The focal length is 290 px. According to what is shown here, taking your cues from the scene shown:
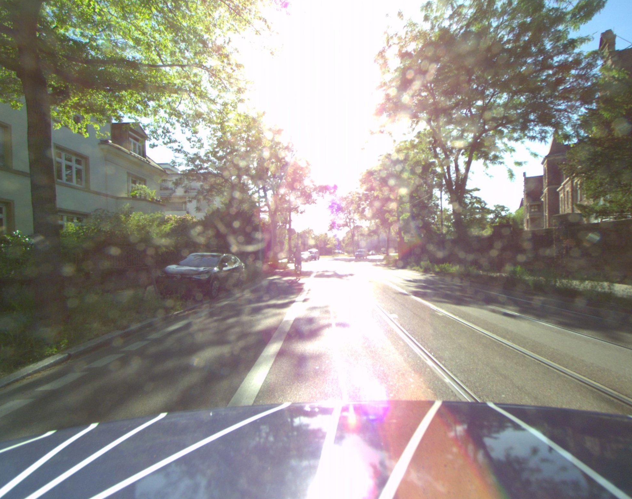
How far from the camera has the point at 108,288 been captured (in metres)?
11.7

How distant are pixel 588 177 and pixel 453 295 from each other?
37.5 ft

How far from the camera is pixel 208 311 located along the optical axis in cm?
930

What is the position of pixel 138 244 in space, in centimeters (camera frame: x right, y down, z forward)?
(-847, -25, 1493)

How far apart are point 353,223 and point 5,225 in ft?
208

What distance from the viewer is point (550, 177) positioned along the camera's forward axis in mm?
51867

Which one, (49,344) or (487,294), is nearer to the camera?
(49,344)

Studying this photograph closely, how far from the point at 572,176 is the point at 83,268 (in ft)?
72.2

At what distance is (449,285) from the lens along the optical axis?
1323 cm

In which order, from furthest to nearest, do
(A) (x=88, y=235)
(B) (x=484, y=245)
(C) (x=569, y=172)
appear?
1. (B) (x=484, y=245)
2. (C) (x=569, y=172)
3. (A) (x=88, y=235)

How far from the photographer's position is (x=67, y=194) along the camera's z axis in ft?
53.4

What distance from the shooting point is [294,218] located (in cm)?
4200

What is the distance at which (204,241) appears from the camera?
28544 millimetres

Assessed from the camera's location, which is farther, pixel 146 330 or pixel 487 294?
pixel 487 294

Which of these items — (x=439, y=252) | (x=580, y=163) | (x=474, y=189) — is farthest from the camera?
(x=474, y=189)

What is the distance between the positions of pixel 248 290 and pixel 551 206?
6157 cm

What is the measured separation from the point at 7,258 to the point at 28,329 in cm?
388

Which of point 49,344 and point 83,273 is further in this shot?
point 83,273

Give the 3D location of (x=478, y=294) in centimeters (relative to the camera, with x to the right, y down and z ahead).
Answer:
(608, 166, 1041)

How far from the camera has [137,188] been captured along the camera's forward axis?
2215cm

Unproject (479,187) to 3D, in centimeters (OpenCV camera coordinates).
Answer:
(2484, -941, 4253)

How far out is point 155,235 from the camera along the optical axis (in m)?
19.2

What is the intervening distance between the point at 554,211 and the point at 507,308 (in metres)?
59.6
